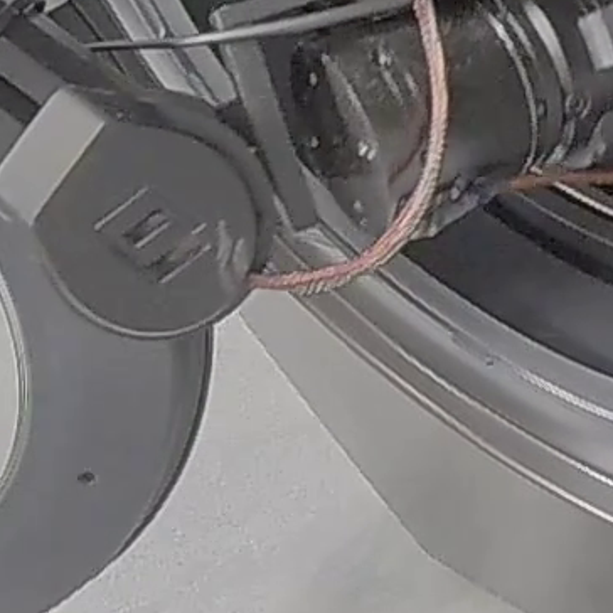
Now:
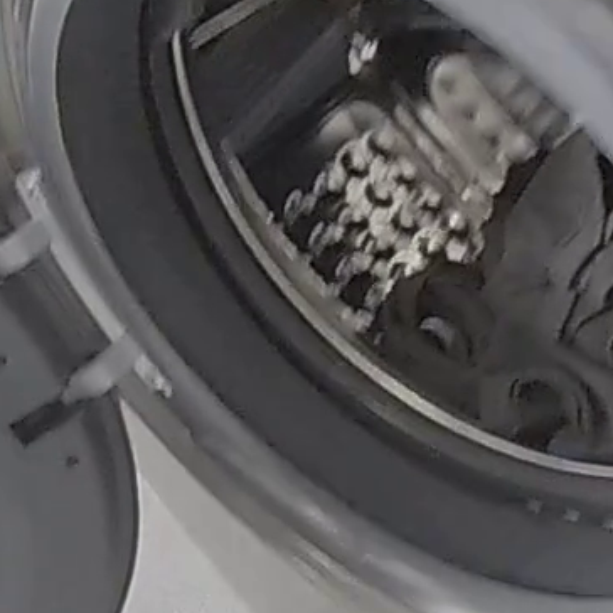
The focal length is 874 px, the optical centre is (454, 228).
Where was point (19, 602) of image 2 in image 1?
[71, 430]
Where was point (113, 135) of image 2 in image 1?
out of view
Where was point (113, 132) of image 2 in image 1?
out of view
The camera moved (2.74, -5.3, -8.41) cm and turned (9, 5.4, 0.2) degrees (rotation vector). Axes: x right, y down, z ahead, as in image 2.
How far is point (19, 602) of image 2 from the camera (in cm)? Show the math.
Same point in image 1: (71, 430)
Lens distortion: too large to triangulate
Depth ≈ 41.5 cm
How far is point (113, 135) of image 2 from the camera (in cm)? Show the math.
Same point in image 1: out of view, so can't triangulate
Depth ≈ 34.3 cm
